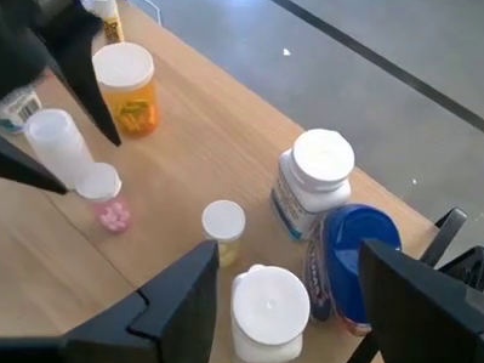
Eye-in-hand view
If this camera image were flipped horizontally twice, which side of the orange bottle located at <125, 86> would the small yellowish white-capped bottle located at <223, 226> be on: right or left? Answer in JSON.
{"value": "right"}

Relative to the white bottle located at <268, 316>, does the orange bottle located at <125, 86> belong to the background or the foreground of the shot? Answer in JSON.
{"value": "the background"}

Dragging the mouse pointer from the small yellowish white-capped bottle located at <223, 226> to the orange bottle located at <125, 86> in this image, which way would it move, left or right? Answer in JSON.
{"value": "left"}

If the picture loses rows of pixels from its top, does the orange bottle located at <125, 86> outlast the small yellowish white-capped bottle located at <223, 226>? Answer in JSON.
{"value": "no"}

